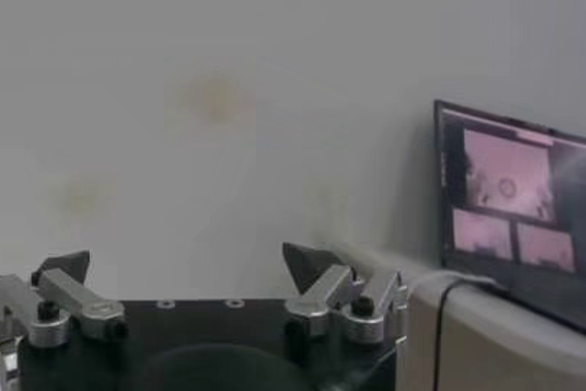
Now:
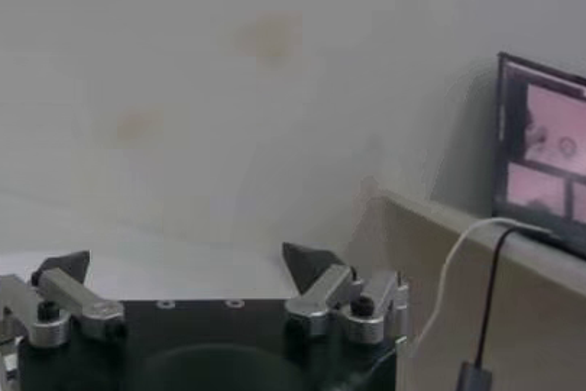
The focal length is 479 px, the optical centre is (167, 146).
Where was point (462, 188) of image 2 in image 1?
[410, 237]
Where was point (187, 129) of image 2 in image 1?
[133, 197]
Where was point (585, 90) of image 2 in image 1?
[518, 131]
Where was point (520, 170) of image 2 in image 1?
[464, 215]
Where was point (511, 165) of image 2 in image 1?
[455, 211]
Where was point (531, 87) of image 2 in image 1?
[467, 132]
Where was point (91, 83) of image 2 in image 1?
[33, 157]
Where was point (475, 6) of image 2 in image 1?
[406, 57]
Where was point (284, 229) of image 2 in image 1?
[241, 290]
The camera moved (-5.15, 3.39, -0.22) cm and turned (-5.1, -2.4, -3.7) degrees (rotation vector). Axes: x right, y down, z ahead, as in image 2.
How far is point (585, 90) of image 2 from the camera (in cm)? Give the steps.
Same point in image 1: (518, 131)
Lens distortion: too large to triangulate
Depth: about 72.9 cm
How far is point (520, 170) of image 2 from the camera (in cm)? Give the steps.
Same point in image 1: (464, 215)
Lens distortion: small
Without the rotation = (464, 215) rotated by (5.1, 2.4, 3.7) degrees = (485, 193)
Disparity in x = 485 - 520 = -35 px
Pixels from centre = 485 - 167 = 318 px
Depth = (focal length * move right - pixels from centre * move ahead) / disparity = (479 * (-5.15) - 318 * (-0.22)) / (-35) = (-2466.85 - (-69.96)) / (-35) = -2396.89 / (-35) = 68.5 cm
